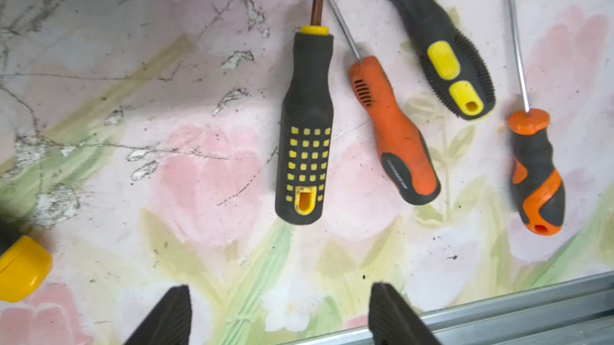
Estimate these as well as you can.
| the screwdriver at column 538, row 186 along-axis offset from the fingertips | 91 mm |
| the screwdriver at column 538, row 186 left or right of hand | right |
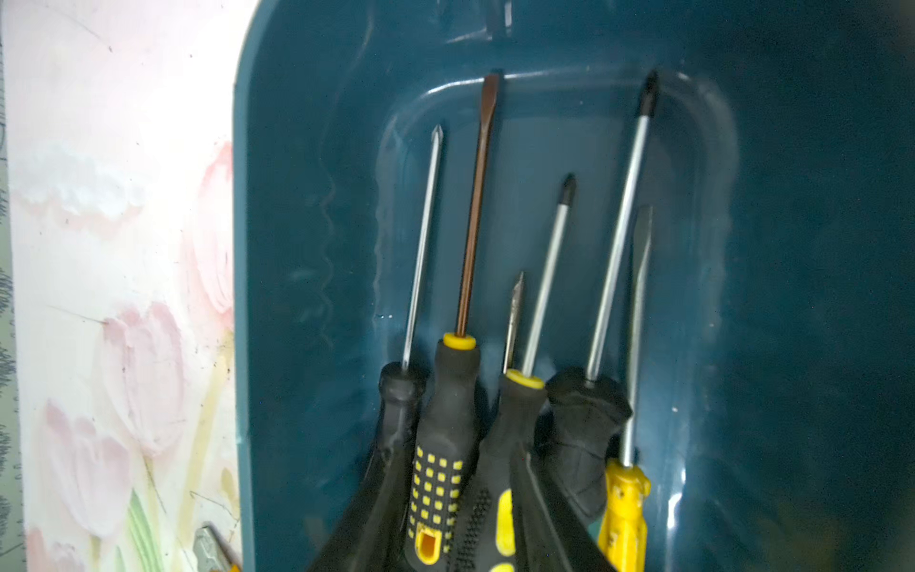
| the screwdriver at column 446, row 434 along-axis offset from the fingertips | 25 mm |
